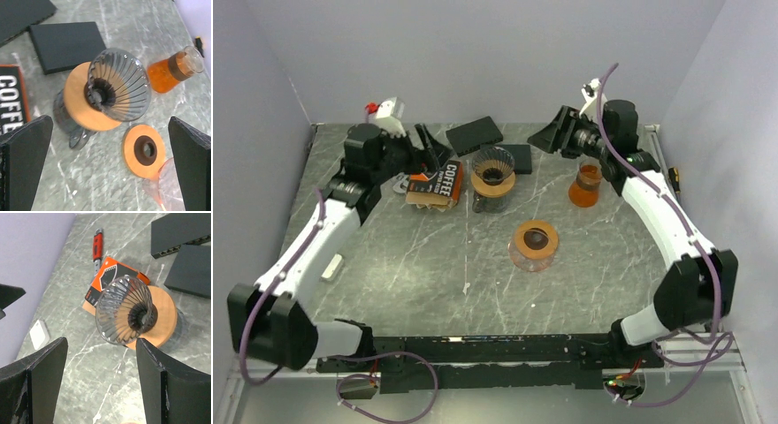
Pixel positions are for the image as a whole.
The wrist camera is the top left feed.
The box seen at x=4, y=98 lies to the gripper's left.
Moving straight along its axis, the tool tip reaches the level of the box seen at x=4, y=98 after 4.6 inches.
